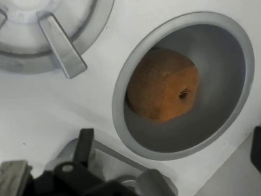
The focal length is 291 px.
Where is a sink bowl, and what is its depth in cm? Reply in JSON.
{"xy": [243, 95], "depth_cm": 34.4}
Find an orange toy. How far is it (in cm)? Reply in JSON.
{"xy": [164, 84], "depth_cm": 30.1}
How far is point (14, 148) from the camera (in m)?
0.278
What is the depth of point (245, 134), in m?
0.386
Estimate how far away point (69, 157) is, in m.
0.285
